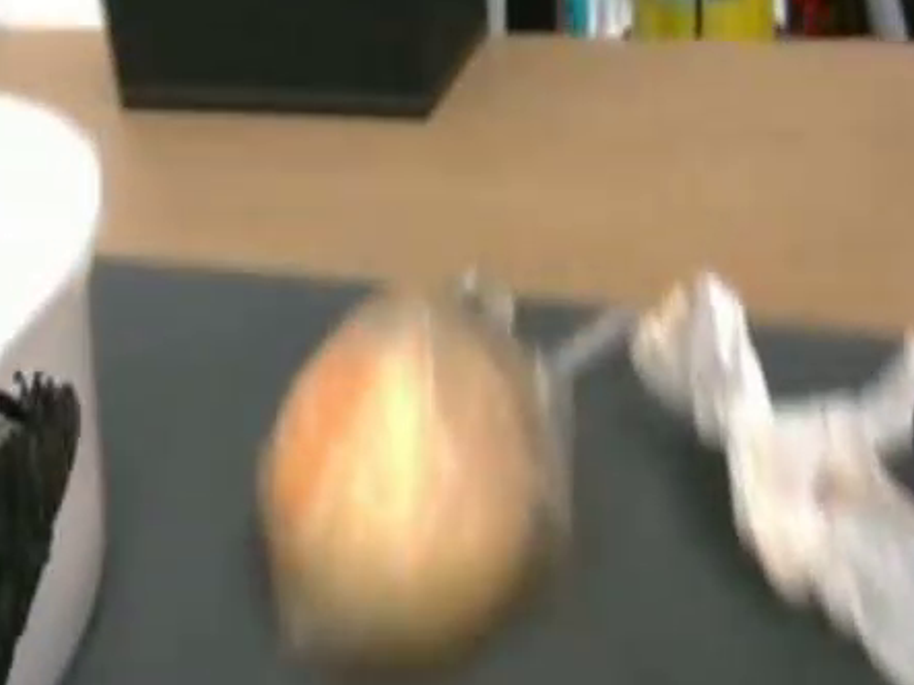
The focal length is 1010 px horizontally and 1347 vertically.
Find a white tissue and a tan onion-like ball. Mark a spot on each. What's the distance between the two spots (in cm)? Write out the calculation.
White tissue: at (844, 541), depth ≈ 25.5 cm
Tan onion-like ball: at (405, 479), depth ≈ 24.6 cm
Gap in the image plane ≈ 11.2 cm
Depth gap = 25.5 - 24.6 = 0.9 cm
Total distance = √(gap in the image plane² + depth gap²) = √(11.2² + 0.9²) = 11.2 cm
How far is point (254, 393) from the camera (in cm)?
36.3
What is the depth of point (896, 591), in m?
0.25
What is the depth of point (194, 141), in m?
0.56
